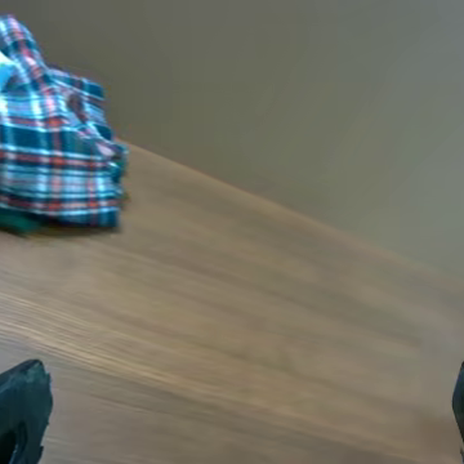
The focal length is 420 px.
0.6m forward along the gripper axis — would that still leave it short of the garment at (x=16, y=152)?
a. No
b. Yes

a. No

In which direction and by how much should the end effector translate sideways to align with the garment at (x=16, y=152)?
a. left 0.190m
b. right 0.190m

a. left 0.190m

